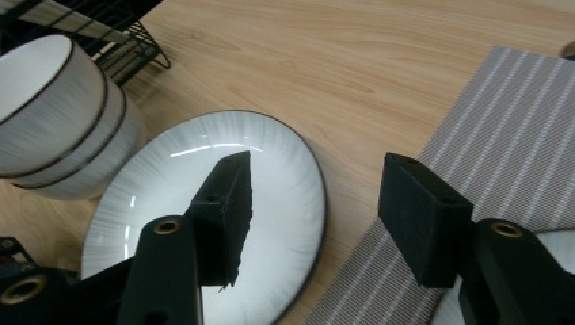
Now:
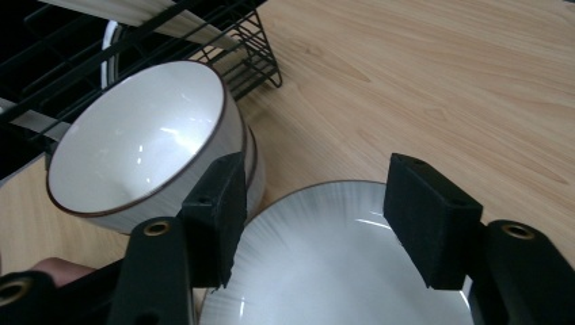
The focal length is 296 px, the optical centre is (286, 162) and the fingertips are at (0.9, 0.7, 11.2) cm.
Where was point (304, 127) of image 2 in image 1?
[188, 94]
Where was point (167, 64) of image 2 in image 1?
[32, 42]
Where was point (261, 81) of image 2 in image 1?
[145, 63]
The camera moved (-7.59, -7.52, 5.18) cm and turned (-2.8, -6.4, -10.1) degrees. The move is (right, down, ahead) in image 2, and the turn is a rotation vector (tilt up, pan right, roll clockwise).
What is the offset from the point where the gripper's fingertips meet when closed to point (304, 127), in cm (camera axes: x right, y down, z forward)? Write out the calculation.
Match in image 1: (188, 94)
Lens distortion: small
Corrected for the turn = (188, 94) rotated by (2.8, 6.4, 10.1) degrees = (237, 68)
Shift in x = 237 − 304 = -67 px
Pixels from centre = 237 − 286 = -49 px
Depth = (focal length × move right − pixels from centre × move ahead) / shift = (296 × (-7.59) − (-49) × 5.18) / (-67) = (-2246.64 − (-253.82)) / (-67) = -1992.82 / (-67) = 29.7 cm
Right of the camera = (x − centre x) × depth / focal length = (304 − 286) × 29.7 / 296 = 1.8 cm
Down from the camera = (y − centre y) × depth / focal length = (127 − 162) × 29.7 / 296 = -3.5 cm
From the fingertips = (right, down, depth) − fingertips = (1.8, -3.5, 29.7) − (0.9, 0.7, 11.2) = (0.9, -4.2, 18.5) cm
Would closing now pinch that exact spot? no
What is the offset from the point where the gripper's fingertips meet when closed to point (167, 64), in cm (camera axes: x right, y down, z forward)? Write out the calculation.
Match in image 1: (32, 42)
Lens distortion: small
Corrected for the turn = (32, 42) rotated by (2.8, 6.4, 10.1) degrees = (103, -3)
Shift in y = -3 − 64 = -67 px
Pixels from centre = -3 − 162 = -165 px
Depth = (focal length × move down − pixels from centre × move ahead) / shift = (296 × (-7.52) − (-165) × 5.18) / (-67) = (-2225.92 − (-854.7)) / (-67) = -1371.22 / (-67) = 20.5 cm
Right of the camera = (x − centre x) × depth / focal length = (167 − 286) × 20.5 / 296 = -8.2 cm
Down from the camera = (y − centre y) × depth / focal length = (64 − 162) × 20.5 / 296 = -6.8 cm
From the fingertips = (right, down, depth) − fingertips = (-8.2, -6.8, 20.5) − (0.9, 0.7, 11.2) = (-9.1, -7.5, 9.3) cm
Would closing now pinch that exact spot? no
